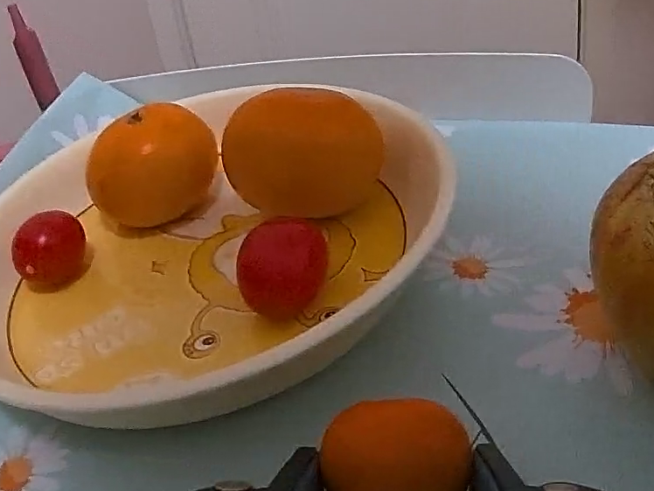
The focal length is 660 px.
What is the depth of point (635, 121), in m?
1.187
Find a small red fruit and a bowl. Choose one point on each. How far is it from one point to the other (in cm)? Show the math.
Small red fruit: at (282, 259), depth ≈ 20.4 cm
Bowl: at (24, 346), depth ≈ 21.5 cm
Gap in the image plane ≈ 10.7 cm
Depth gap = 21.5 − 20.4 = 1.1 cm
Total distance = √(gap in the image plane² + depth gap²) = √(10.7² + 1.1²) = 10.8 cm
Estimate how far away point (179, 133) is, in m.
0.251
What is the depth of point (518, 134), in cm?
30.4
